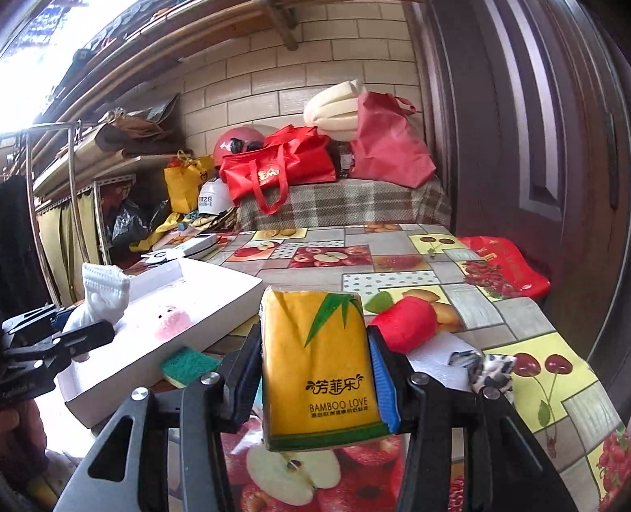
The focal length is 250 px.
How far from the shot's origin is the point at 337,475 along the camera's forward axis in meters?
0.12

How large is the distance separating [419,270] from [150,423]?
1.390 feet

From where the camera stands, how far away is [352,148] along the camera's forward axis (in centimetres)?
87.9

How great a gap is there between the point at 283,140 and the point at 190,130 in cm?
69.3

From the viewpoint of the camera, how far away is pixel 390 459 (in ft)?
0.41

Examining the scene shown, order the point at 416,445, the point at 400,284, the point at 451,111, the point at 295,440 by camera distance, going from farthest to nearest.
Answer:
the point at 451,111 > the point at 400,284 > the point at 295,440 > the point at 416,445

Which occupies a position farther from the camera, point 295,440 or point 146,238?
point 146,238

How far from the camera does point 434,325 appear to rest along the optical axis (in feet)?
0.67

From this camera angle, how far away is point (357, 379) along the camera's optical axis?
9.0cm

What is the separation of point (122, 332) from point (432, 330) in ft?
1.32

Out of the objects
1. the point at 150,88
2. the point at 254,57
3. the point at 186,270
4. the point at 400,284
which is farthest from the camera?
the point at 150,88

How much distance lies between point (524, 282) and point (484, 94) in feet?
2.02

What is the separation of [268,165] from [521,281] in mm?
846

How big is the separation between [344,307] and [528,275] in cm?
67.3

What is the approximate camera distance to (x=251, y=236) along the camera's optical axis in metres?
0.71

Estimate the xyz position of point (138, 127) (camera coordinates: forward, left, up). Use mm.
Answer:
(805, 792, 587)

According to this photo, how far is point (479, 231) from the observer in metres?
0.72

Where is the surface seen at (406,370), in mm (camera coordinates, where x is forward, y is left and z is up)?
(83, -34, -43)

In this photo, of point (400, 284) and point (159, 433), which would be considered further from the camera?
point (400, 284)

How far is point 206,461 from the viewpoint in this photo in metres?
0.04

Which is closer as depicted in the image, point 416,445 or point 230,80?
point 416,445

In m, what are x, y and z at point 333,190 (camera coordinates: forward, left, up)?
(0.794, -0.058, 0.214)

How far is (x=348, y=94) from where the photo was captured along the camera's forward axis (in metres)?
0.72
